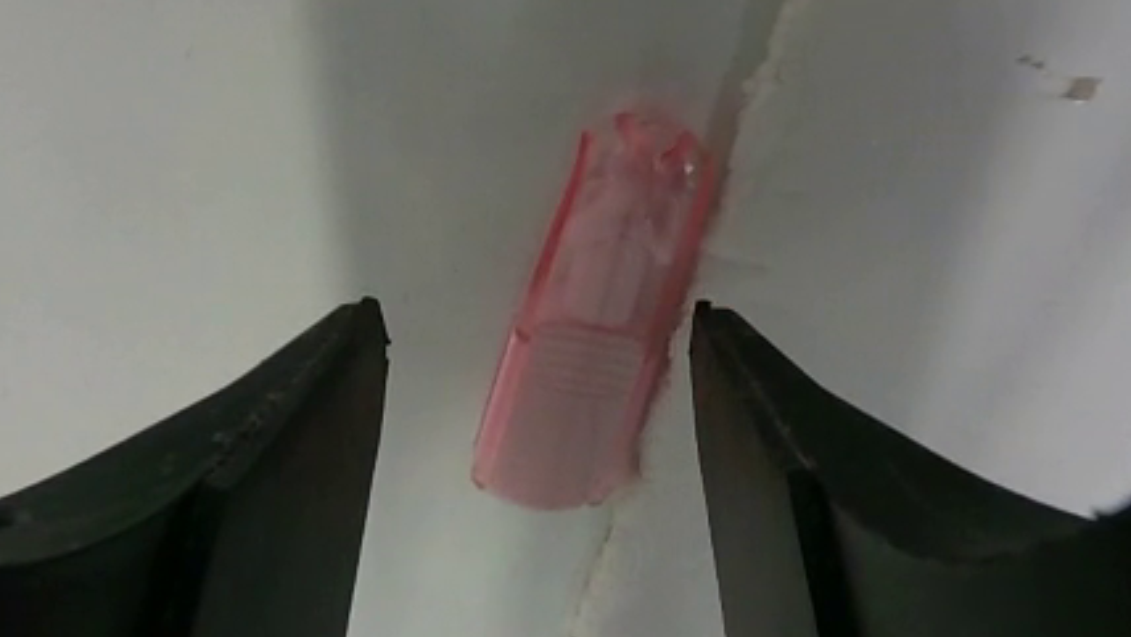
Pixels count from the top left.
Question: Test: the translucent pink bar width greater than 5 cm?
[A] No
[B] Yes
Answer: [A]

